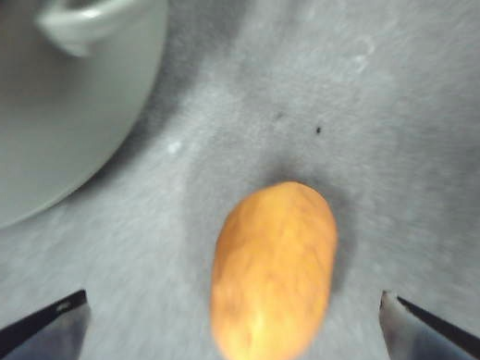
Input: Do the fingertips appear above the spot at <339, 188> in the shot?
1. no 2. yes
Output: 1
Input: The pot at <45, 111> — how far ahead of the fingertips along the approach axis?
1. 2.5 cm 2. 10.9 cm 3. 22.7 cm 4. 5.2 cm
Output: 4
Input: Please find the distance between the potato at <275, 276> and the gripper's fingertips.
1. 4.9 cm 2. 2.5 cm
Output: 1
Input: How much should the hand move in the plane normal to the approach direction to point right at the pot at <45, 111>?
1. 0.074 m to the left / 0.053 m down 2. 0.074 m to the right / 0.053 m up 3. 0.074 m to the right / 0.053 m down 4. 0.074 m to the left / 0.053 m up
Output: 4
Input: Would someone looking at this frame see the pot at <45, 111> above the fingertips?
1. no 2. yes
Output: 2
